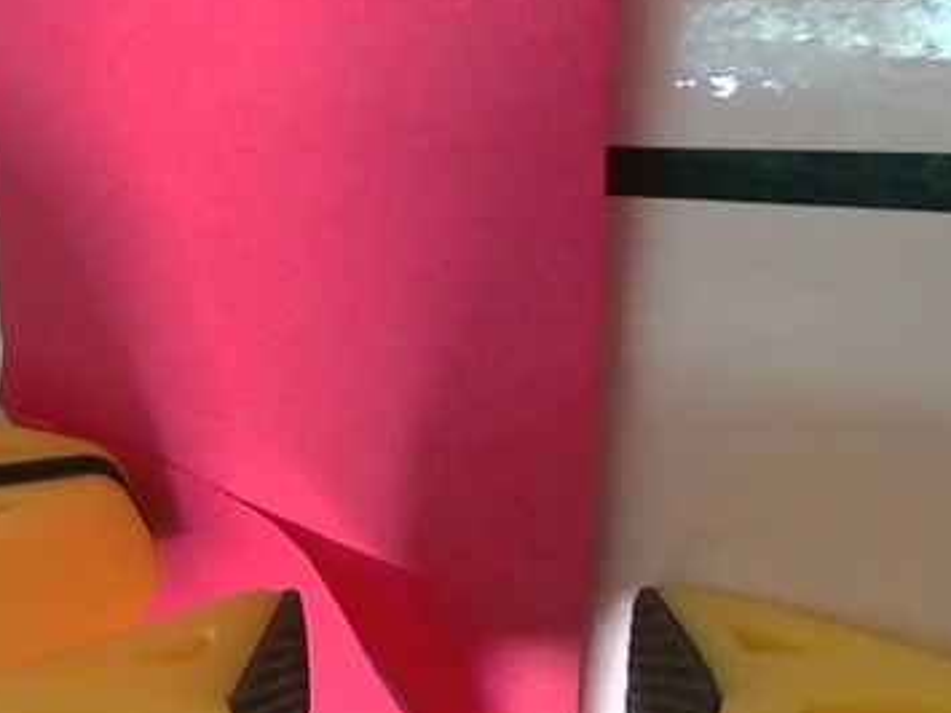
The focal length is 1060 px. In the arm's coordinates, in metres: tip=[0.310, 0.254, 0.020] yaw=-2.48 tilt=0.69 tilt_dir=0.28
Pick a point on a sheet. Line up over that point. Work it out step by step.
Sheet: at (293, 79)
Going straight down, the gripper lands at: (524, 599)
Gap right in the picture ≈ -0.025 m
Gap up in the picture ≈ 0.048 m
Picture right, in the arm's axes = (cos(yaw), sin(yaw)) = (cos(-2.48), sin(-2.48)) = (-0.789, -0.614)
Picture up, in the arm's axes = (-sin(yaw), cos(yaw)) = (0.614, -0.789)
Move = gap right × picture right + gap up × picture up = -0.025 × (-0.789, -0.614) + 0.048 × (0.614, -0.789) = (0.049, -0.023) m
Target = tip + move = (0.310, 0.254) + (0.049, -0.023) = (0.359, 0.231) m
Distance to move = √(0.049² + (-0.023)²) = 0.054 m
Lined up already (within 0.02 m)? 0.054 ≥ 0.02, so no
